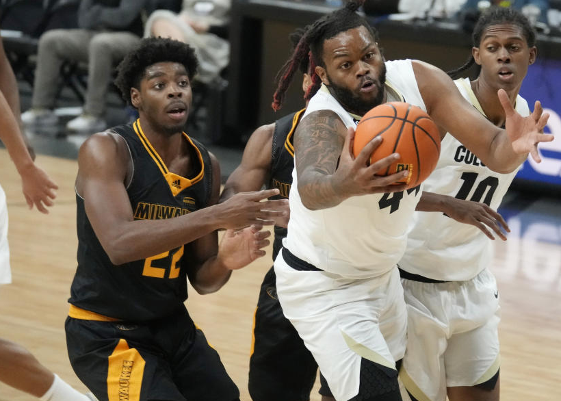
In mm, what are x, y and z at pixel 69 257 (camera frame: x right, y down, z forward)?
(-1379, 373, 13214)

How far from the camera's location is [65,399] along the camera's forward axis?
26.0 ft

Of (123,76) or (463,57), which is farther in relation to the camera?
(463,57)

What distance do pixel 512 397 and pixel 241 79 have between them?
1070 cm

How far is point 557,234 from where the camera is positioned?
15111 millimetres

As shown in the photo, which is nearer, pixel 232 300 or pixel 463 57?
pixel 232 300

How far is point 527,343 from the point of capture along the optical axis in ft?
35.8

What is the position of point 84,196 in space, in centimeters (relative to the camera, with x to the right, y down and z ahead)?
(-66, -1, 676)

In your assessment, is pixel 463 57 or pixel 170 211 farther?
pixel 463 57

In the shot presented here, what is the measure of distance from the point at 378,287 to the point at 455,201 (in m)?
0.66

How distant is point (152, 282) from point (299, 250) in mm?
797

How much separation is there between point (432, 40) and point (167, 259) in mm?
10658

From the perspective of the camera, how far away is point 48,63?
21.6 m

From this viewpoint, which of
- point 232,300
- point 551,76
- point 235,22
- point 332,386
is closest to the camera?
point 332,386

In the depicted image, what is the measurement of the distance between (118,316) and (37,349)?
3.23 meters

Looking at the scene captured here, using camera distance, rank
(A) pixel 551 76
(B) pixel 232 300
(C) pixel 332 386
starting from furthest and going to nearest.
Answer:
1. (A) pixel 551 76
2. (B) pixel 232 300
3. (C) pixel 332 386

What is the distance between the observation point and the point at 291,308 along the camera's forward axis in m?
6.47

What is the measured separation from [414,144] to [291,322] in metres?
1.68

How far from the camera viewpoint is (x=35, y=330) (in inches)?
418

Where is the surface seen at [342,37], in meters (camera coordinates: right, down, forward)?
(0.19, -0.50, 6.18)

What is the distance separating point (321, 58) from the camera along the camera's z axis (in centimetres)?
635

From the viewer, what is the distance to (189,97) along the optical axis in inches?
281

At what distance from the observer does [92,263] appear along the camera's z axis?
696 cm
